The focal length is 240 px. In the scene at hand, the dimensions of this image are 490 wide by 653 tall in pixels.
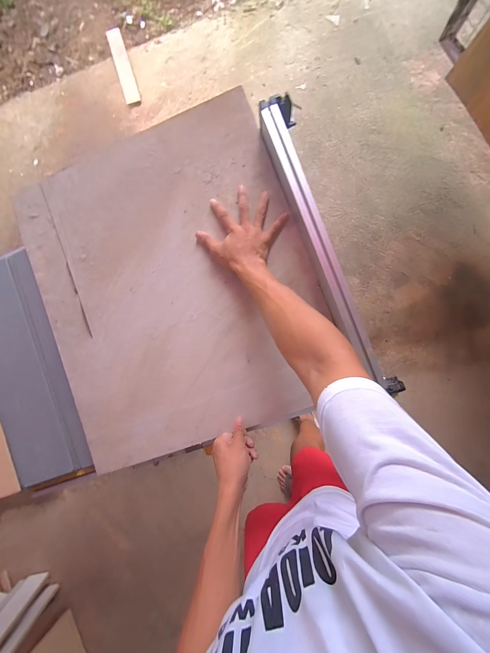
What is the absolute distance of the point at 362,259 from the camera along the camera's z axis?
135.9cm

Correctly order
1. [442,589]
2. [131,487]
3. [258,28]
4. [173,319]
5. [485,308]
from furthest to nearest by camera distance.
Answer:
[258,28] → [131,487] → [485,308] → [173,319] → [442,589]

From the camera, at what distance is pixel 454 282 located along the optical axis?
130.5cm

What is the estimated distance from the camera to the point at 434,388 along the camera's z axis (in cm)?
126.9

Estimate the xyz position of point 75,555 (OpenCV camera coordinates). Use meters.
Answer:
(-1.065, 1.441, 1.532)

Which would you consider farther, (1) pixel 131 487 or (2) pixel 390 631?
(1) pixel 131 487

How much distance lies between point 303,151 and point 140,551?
2.615 meters

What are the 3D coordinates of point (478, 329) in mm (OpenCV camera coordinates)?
(1251, 17, 1305)

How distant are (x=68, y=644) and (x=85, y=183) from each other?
248.0 centimetres

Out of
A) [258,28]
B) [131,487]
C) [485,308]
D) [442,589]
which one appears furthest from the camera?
[258,28]

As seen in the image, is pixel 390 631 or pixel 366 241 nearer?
pixel 390 631

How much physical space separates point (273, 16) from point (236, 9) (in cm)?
30.1

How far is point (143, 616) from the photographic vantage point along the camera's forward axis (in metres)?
1.473

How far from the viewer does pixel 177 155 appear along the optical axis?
544 mm

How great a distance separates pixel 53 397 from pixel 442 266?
1761 millimetres

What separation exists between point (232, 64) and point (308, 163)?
0.883 m

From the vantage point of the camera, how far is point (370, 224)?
52.98 inches

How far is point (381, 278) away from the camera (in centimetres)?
134.8

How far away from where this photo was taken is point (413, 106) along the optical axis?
1432 mm

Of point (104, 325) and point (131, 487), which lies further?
point (131, 487)

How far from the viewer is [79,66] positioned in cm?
184.2

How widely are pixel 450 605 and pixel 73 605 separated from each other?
2396mm

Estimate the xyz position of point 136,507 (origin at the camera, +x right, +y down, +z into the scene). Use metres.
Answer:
(-0.651, 1.093, 1.467)
